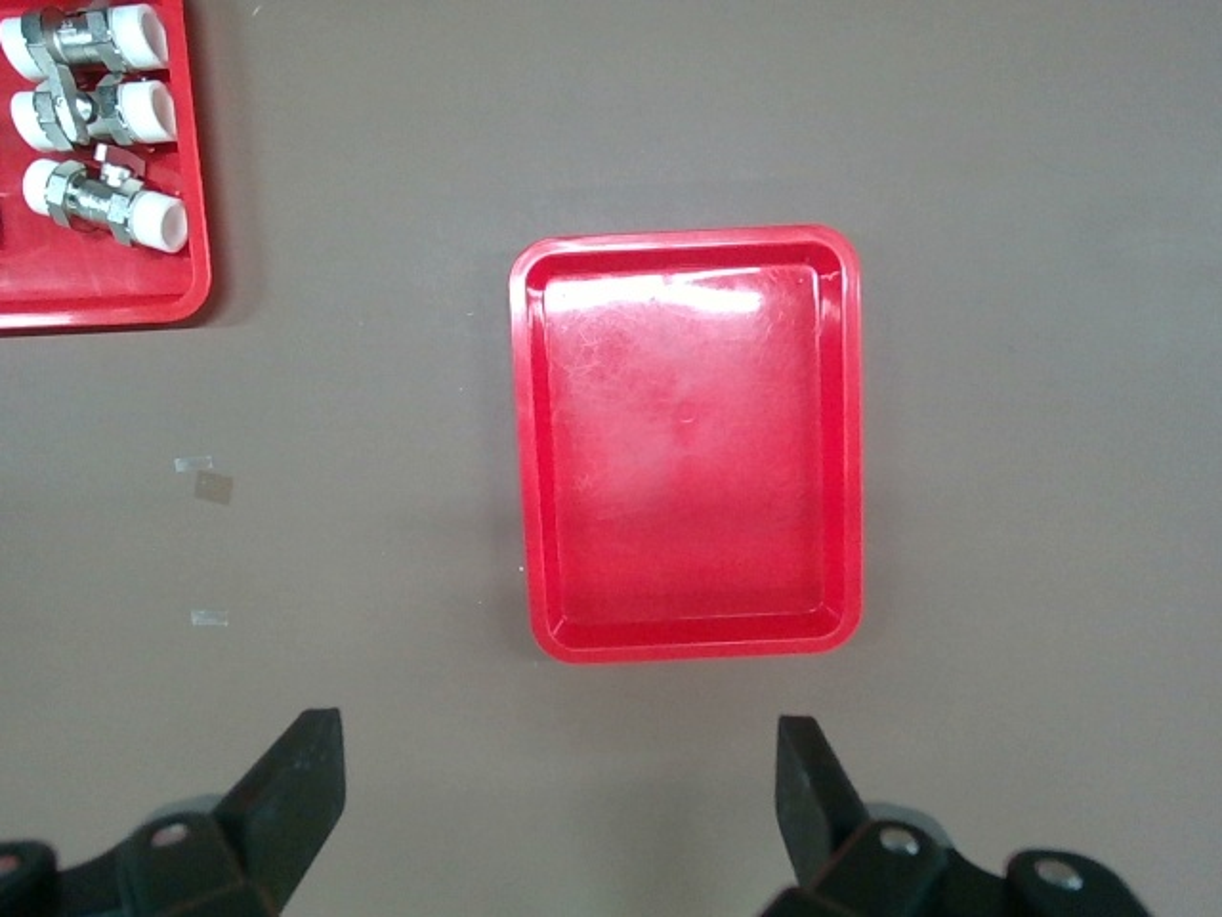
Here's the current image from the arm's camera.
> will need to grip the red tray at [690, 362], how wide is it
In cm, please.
26.1 centimeters
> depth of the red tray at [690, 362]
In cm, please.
59.0 centimeters
